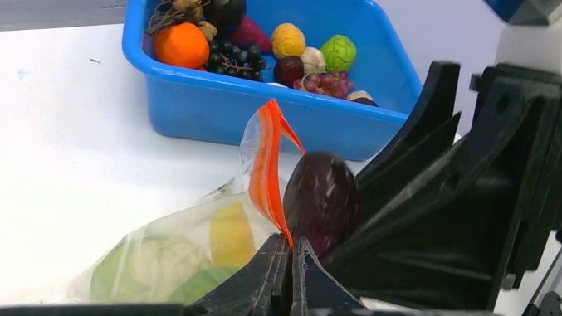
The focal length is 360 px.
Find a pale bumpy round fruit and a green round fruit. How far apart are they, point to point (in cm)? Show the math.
Pale bumpy round fruit: pixel (287, 36), depth ≈ 59.3 cm
Green round fruit: pixel (339, 50), depth ≈ 61.7 cm
Offset in the image plane ≈ 8.8 cm
Depth offset = 61.7 - 59.3 = 2.4 cm
Total distance = sqrt(offset in the image plane^2 + depth offset^2) = sqrt(8.8^2 + 2.4^2) = 9.1 cm
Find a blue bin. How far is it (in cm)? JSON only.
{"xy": [202, 103], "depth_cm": 39.5}
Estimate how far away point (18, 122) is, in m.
0.388
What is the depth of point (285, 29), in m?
0.595
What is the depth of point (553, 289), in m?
0.582
